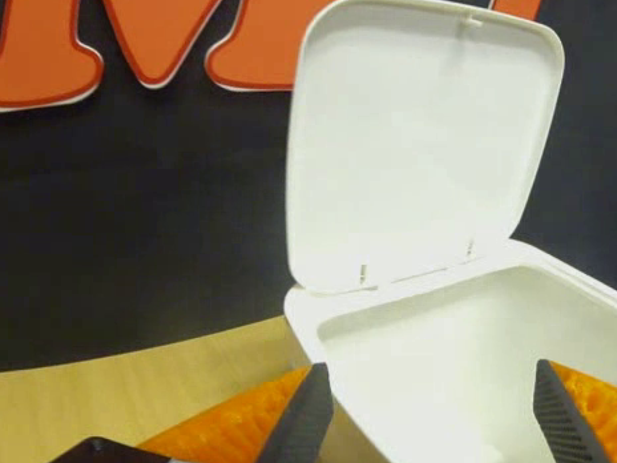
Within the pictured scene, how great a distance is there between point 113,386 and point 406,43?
1.997 ft

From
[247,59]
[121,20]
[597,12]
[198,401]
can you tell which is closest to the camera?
[121,20]

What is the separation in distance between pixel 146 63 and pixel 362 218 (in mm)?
286

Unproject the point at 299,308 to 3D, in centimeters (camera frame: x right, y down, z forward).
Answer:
(-0.8, 6.0, 29.4)

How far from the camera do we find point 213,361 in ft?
1.98

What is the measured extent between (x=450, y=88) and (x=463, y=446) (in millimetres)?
432

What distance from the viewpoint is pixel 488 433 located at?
1.359ft

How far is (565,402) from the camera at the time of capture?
0.10 meters

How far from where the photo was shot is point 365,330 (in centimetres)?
32.4

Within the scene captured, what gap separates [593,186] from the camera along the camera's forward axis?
2.582 ft

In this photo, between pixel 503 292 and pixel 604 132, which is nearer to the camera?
pixel 503 292

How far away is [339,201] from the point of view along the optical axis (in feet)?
0.96

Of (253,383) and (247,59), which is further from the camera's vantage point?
(253,383)

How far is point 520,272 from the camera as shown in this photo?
359mm

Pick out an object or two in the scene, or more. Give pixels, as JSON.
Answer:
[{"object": "light wood-grain desktop", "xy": [48, 414]}]

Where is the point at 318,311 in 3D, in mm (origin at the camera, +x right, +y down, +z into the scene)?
(5, 63, 292)

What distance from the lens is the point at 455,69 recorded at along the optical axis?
268mm

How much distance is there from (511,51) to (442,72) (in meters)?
0.07
